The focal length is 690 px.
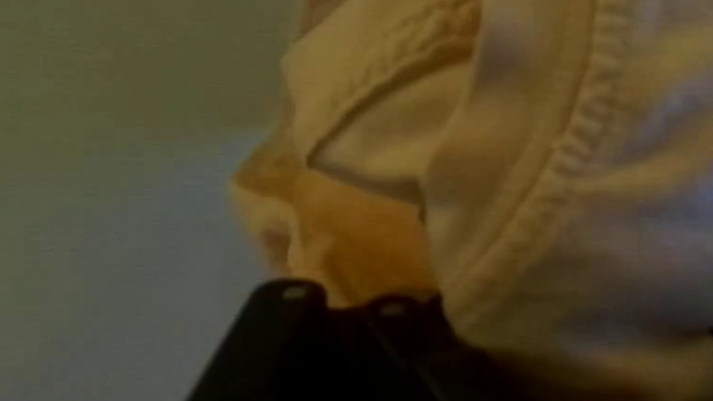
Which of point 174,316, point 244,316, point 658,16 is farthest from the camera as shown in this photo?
point 174,316

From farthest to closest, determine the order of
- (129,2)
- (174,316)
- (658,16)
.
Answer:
(174,316)
(129,2)
(658,16)

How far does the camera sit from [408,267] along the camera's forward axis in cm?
14.4

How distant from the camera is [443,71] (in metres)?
0.107

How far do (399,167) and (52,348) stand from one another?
0.224 metres

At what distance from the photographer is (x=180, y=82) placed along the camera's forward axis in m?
0.249

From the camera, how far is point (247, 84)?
0.814ft

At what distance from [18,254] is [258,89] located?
4.43 inches

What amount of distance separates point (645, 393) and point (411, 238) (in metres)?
0.057

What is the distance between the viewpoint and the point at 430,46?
0.350 ft

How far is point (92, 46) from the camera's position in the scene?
24.5 centimetres

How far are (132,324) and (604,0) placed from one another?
0.240 m

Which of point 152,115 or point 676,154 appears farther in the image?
point 152,115

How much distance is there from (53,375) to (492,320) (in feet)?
0.790

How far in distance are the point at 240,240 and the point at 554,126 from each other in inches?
7.48

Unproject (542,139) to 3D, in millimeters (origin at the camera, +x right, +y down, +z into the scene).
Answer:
(27, -9, 97)

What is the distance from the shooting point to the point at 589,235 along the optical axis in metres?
0.096

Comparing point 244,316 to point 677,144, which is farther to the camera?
point 244,316

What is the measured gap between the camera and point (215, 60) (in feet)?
0.806

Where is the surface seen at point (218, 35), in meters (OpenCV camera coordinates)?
(-0.047, -0.058, 0.242)

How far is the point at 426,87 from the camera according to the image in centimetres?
10.9

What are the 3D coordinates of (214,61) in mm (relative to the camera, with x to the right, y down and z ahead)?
(-49, -49, 246)

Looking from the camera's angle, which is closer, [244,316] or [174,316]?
[244,316]
